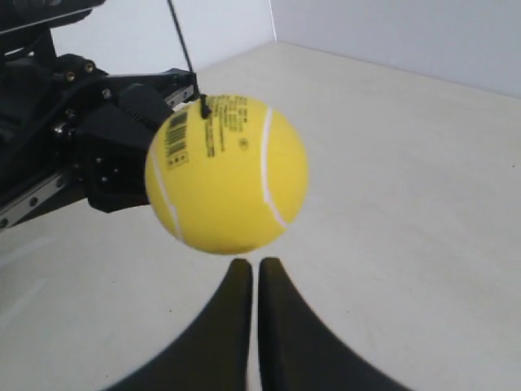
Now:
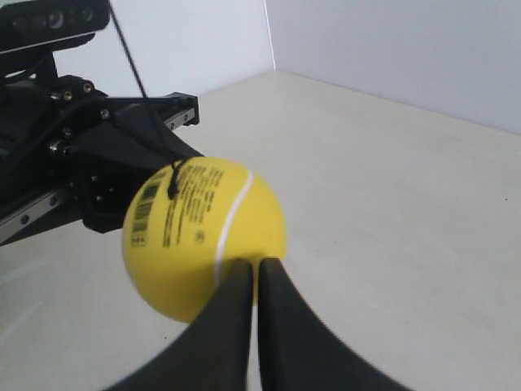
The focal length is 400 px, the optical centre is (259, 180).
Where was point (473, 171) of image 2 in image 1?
[480, 138]
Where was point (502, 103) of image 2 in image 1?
[511, 68]
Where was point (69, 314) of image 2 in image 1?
[73, 291]
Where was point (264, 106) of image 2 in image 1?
[265, 79]
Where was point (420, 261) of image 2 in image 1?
[425, 230]
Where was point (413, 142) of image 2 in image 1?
[419, 111]
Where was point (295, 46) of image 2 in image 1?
[296, 16]
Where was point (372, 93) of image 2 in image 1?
[376, 62]
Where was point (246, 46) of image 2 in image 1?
[245, 17]
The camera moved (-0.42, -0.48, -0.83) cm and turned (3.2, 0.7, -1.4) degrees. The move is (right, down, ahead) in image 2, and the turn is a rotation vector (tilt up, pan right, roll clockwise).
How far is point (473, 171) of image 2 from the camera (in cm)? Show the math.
In image 1: (480, 138)
Lens distortion: small
Without the rotation = (480, 138) rotated by (-3.2, -0.7, 1.4) degrees = (473, 166)
Shift in y = 166 - 171 = -5 px, too small to triangulate
Depth by eye ≈ 49.8 cm
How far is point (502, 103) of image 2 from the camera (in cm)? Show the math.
In image 1: (511, 68)
Lens distortion: small
Without the rotation = (511, 68) rotated by (-3.2, -0.7, 1.4) degrees = (503, 98)
Shift in y = 98 - 103 = -5 px, too small to triangulate
Depth by eye ≈ 56.4 cm
